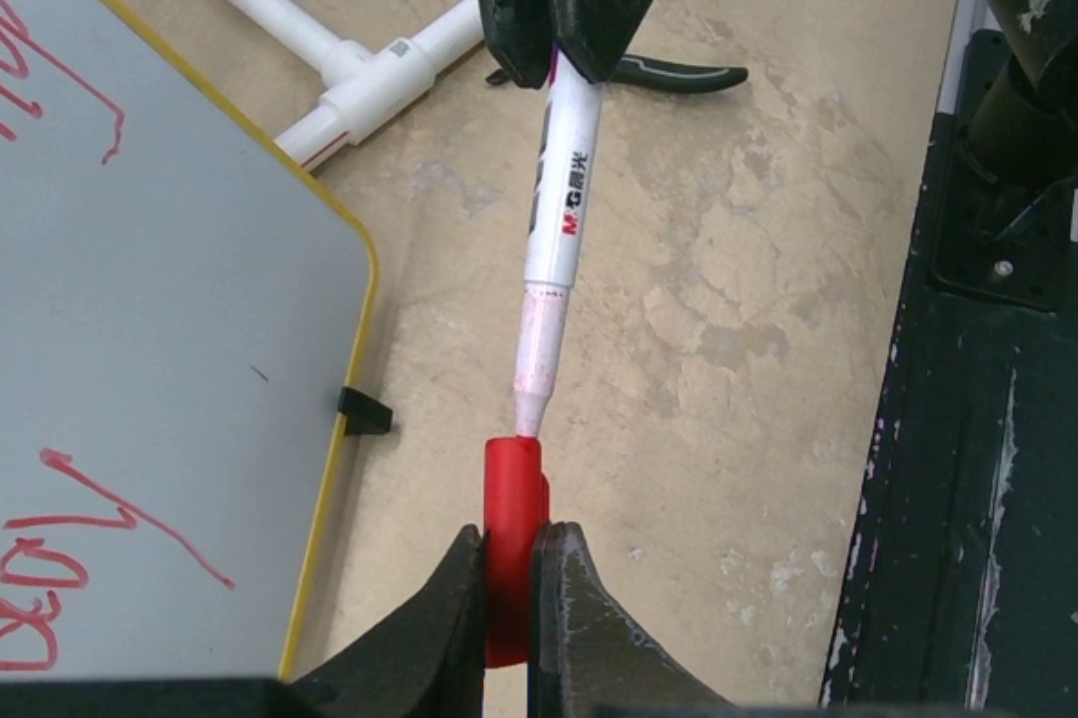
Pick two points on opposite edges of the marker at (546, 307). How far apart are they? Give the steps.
Real size: about 6.8 cm
Edge pixels: (530, 437), (577, 71)
Size in pixels = sqrt((577 - 530)^2 + (437 - 71)^2) = 369 px
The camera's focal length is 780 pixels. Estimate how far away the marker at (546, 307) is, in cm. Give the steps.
Distance = focal length * real size / size in pixels = 780 * 6.8 / 369 = 14.4 cm
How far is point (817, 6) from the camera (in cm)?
52.0
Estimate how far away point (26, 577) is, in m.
0.245
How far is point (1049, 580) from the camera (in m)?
0.359
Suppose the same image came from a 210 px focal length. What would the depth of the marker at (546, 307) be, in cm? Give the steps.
Distance = focal length * real size / size in pixels = 210 * 6.8 / 369 = 3.9 cm
